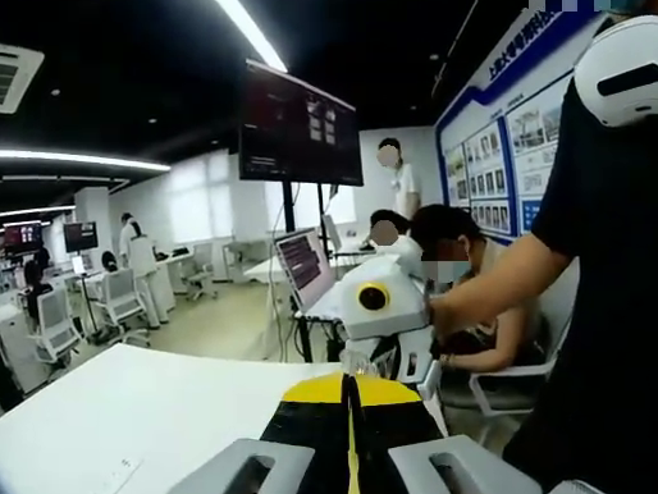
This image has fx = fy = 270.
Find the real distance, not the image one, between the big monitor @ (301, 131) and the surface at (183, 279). In the real scene, the big monitor @ (301, 131) and the surface at (183, 279) are separated by 4.034 m, point to point.
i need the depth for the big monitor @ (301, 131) From the viewpoint of this photo, the big monitor @ (301, 131) is 0.771 m away.
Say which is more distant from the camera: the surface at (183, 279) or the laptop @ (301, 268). Checking the surface at (183, 279) against the laptop @ (301, 268), the farther from the camera turns out to be the surface at (183, 279).
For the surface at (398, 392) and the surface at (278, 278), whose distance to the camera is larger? As for the surface at (398, 392) and the surface at (278, 278), the farther away is the surface at (278, 278).
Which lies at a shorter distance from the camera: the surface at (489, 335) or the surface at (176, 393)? Comparing the surface at (489, 335) with the surface at (176, 393), the nearer to the camera is the surface at (176, 393).
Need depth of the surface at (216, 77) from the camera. The distance between the lens and the surface at (216, 77) is 2.421 m.
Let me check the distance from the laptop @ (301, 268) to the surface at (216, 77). The real-world distance between the laptop @ (301, 268) and the surface at (216, 77) is approximately 2.767 m.
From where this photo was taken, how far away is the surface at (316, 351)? The camera is separated from the surface at (316, 351) by 2.245 m.
